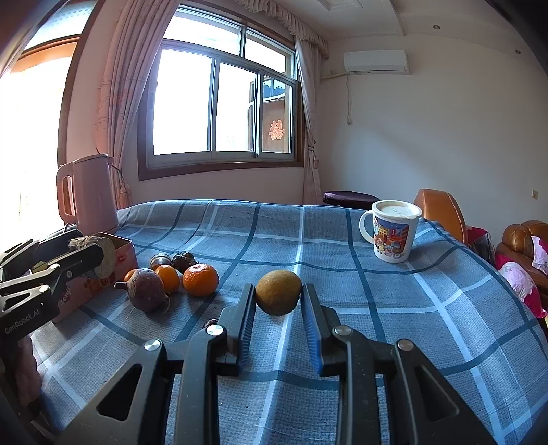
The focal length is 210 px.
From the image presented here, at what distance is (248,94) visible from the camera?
166.9cm

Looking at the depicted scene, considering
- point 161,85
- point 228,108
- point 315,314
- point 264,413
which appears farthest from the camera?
point 228,108

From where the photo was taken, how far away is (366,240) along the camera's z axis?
1.329ft

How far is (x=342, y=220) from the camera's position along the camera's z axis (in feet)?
1.458

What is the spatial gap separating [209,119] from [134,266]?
151.9cm

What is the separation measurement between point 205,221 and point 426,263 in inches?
18.94

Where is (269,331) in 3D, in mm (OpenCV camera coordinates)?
(-8, 100, 205)

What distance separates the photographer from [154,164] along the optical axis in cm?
117.1

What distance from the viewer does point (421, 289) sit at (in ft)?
0.842

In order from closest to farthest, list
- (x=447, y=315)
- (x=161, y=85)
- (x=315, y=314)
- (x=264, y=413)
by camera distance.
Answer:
(x=315, y=314) < (x=264, y=413) < (x=447, y=315) < (x=161, y=85)

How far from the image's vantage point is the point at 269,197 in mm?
2083

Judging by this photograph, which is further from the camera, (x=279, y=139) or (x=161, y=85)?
(x=279, y=139)

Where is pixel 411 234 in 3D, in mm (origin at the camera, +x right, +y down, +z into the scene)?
(238, -2, 315)

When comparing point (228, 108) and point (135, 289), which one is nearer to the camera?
point (135, 289)

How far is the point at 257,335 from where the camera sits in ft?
0.650

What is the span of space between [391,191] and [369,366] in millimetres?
2515

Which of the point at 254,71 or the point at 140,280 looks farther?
the point at 254,71

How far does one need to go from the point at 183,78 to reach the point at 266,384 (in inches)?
69.89

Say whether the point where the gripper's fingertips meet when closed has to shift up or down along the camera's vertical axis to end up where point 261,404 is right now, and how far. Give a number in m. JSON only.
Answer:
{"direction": "down", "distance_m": 0.090}

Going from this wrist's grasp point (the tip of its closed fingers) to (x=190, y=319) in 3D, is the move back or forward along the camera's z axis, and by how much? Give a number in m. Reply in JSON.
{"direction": "forward", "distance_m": 0.081}

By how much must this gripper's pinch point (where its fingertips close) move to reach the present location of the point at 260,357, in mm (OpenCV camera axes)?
(-16, 75, 40)

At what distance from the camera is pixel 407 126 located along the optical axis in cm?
176.9

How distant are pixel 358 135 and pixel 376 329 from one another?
2518 millimetres

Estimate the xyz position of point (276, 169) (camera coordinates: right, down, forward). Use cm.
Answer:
(0.3, -67.6, 206.9)

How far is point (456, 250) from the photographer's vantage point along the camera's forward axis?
0.260m

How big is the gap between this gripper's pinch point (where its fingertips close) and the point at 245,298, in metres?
0.033

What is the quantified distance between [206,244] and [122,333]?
0.849 ft
